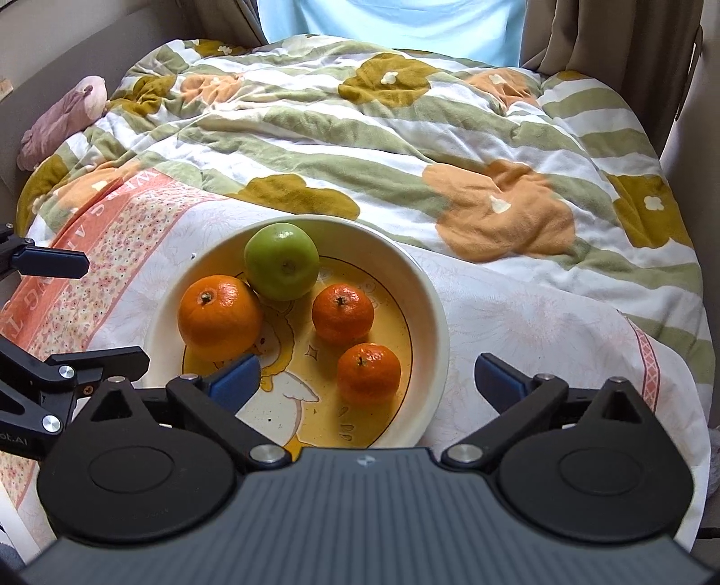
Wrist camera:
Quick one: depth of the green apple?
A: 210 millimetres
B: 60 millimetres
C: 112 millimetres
A: 210 millimetres

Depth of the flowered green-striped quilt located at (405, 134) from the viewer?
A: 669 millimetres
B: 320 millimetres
A: 669 millimetres

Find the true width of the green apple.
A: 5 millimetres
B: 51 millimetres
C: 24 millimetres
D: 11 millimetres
B: 51 millimetres

